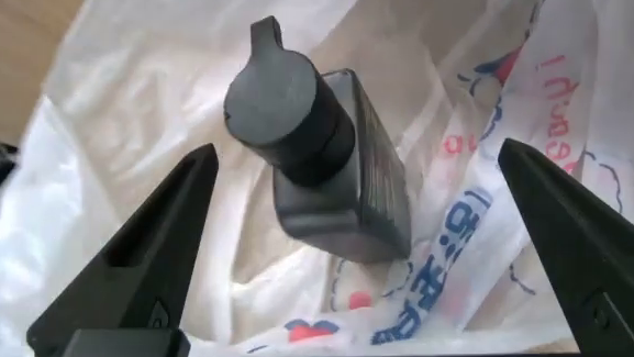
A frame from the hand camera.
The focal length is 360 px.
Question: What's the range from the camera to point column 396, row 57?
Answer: Approximately 213 millimetres

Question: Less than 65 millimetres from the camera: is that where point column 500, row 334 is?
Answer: No

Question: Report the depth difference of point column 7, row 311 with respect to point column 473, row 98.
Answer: Approximately -47 millimetres

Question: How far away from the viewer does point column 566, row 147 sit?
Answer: Approximately 155 millimetres

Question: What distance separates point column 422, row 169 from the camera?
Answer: Approximately 195 millimetres

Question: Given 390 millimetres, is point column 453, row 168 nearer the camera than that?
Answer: Yes

